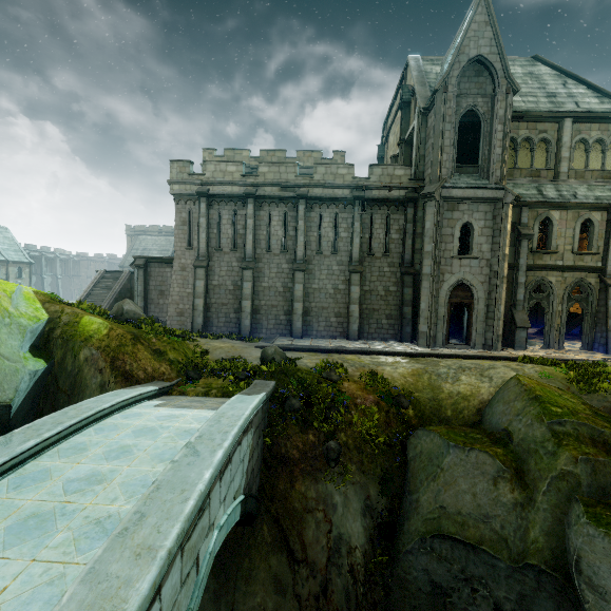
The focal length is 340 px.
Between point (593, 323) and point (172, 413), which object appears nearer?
point (172, 413)

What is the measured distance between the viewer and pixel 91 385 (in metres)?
10.3

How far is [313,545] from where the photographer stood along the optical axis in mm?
9572

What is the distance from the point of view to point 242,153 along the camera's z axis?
33129mm

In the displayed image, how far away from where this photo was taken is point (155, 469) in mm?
5500

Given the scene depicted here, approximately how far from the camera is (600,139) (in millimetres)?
20269

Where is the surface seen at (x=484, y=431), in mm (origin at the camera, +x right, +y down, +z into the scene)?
(5973, 4187, 11127)

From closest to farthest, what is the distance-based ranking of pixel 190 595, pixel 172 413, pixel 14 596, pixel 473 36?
pixel 14 596 < pixel 190 595 < pixel 172 413 < pixel 473 36

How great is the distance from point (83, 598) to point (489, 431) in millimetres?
11456

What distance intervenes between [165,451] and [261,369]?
21.0 feet

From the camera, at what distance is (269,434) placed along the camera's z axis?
35.7 ft

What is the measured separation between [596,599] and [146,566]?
332 inches

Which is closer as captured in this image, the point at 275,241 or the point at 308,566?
the point at 308,566

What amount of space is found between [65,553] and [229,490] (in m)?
3.07

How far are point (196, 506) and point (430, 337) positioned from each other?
16.6 m

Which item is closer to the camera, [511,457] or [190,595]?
[190,595]

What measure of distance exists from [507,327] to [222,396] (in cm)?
1727

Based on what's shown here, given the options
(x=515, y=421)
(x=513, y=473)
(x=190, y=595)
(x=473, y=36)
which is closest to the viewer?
(x=190, y=595)

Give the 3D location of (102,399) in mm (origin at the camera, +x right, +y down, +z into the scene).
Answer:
(-4731, 2196, 7903)

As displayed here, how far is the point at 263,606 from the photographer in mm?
8743

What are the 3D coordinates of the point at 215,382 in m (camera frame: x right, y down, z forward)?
(-3.03, 2.61, 11.40)

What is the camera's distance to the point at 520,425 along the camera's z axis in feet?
31.6

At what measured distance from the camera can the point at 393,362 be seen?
51.8 ft
